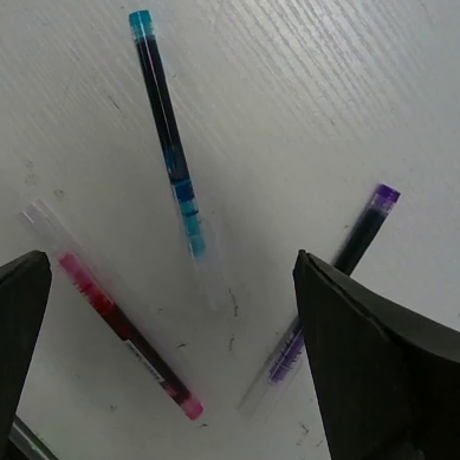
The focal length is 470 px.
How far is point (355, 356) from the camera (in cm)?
9.8
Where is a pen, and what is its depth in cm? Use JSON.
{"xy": [37, 215], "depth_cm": 23.0}
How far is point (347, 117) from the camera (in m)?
0.208
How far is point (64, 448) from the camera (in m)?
0.267
